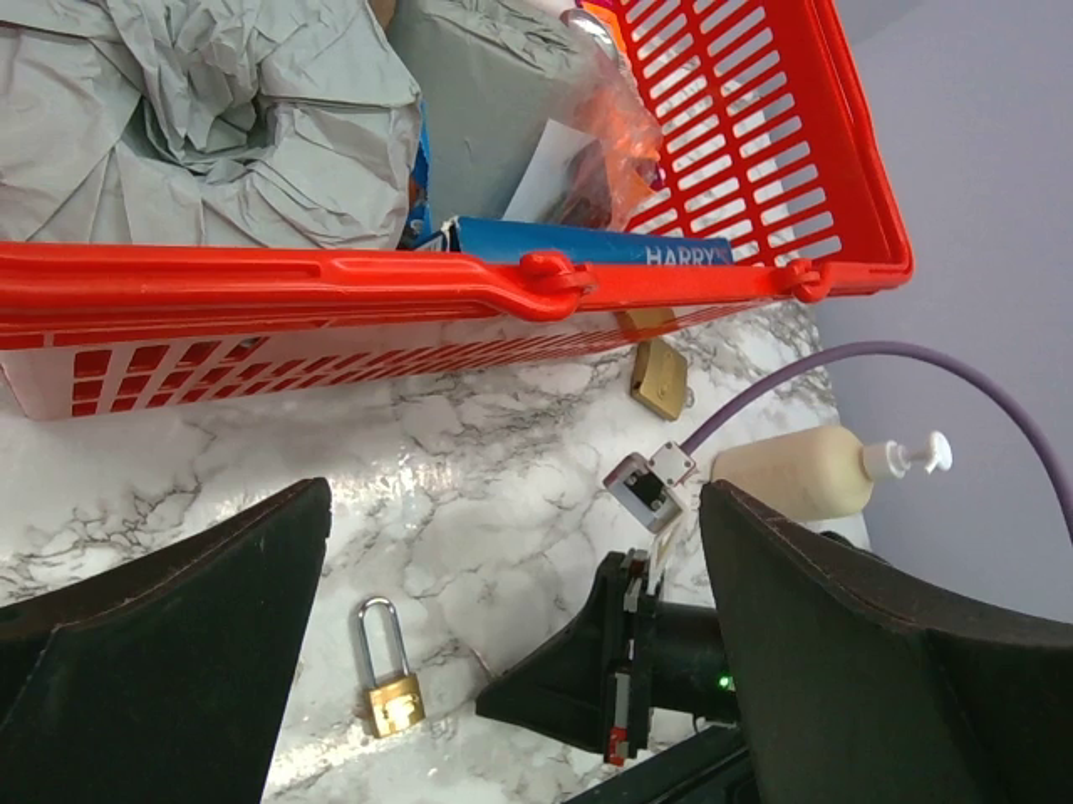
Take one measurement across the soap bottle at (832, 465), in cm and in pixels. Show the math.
Real size ≈ 7.3 cm
Endpoints: (824, 425), (842, 514)
Apparent size = √((842 − 824)² + (514 − 425)²) = 91 px
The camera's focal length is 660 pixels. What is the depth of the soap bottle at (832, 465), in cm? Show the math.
Depth = focal length × real size ÷ apparent size = 660 × 7.3 ÷ 91 = 52.9 cm
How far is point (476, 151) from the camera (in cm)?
31.7
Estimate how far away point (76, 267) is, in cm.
11.3
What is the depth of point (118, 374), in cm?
22.3
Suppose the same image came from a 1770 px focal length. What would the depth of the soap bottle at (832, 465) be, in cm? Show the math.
Depth = focal length × real size ÷ apparent size = 1770 × 7.3 ÷ 91 = 142.0 cm
